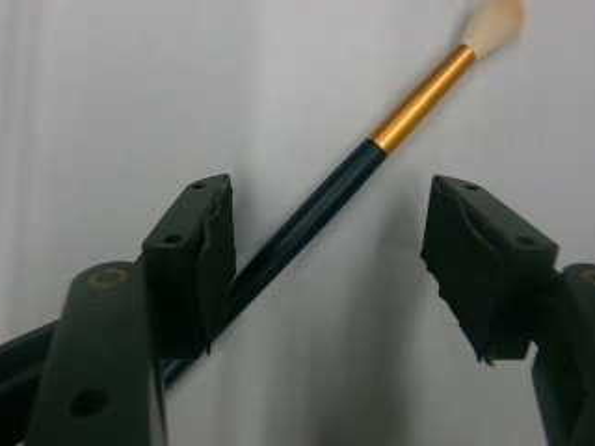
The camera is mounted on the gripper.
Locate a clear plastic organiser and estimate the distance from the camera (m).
Not in frame
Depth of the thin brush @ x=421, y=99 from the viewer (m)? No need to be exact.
0.11 meters
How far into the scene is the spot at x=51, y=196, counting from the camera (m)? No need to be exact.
0.11 meters
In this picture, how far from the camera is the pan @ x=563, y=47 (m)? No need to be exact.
No pan in this image
